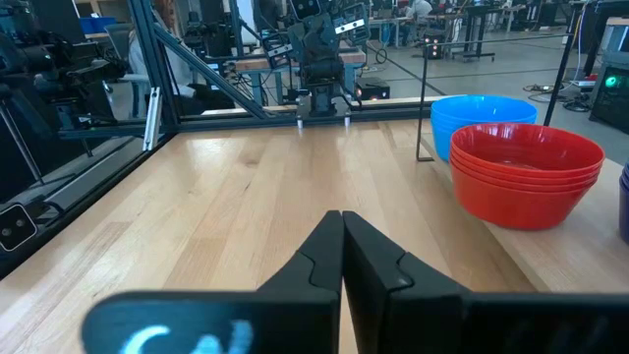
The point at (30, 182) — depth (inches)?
Approximately 80.9 in.
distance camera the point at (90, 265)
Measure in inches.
Roughly 13.6 in.
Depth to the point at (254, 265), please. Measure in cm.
Around 33.3 cm.
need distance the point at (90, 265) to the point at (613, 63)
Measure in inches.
Around 133.4 in, point to point.
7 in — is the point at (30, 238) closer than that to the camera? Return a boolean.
False
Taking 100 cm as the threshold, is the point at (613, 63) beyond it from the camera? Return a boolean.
True
